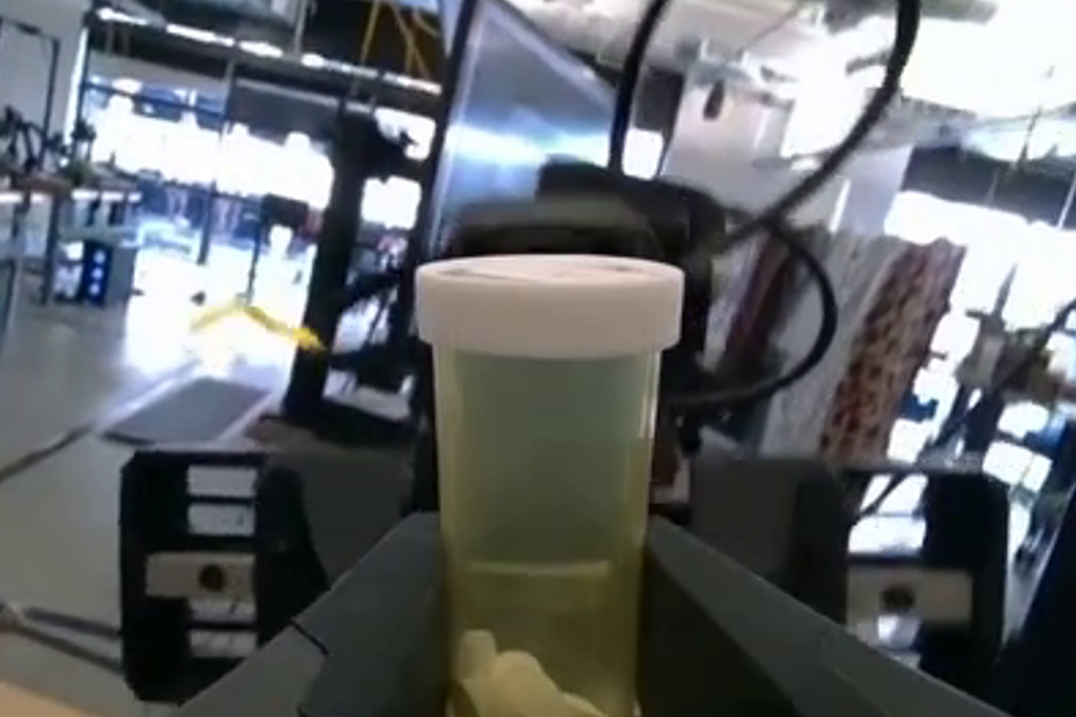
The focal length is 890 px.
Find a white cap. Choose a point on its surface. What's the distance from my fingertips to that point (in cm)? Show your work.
Where the fingertips would meet: pixel (530, 569), depth: about 11.0 cm
White cap: pixel (554, 307), depth: about 7.9 cm
Ahead = object depth - fingertip depth = 7.9 - 11.0 = -3.1 cm
Right of the fingertips: about -0.1 cm
Down from the fingertips: about -2.9 cm
Straight-line distance = sqrt(ahead^2 + right^2 + down^2) = sqrt((-3.1)^2 + (-0.1)^2 + (-2.9)^2) = 4.2 cm
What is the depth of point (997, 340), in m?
5.01
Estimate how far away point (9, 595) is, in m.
2.42
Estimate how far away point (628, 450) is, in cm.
8.5
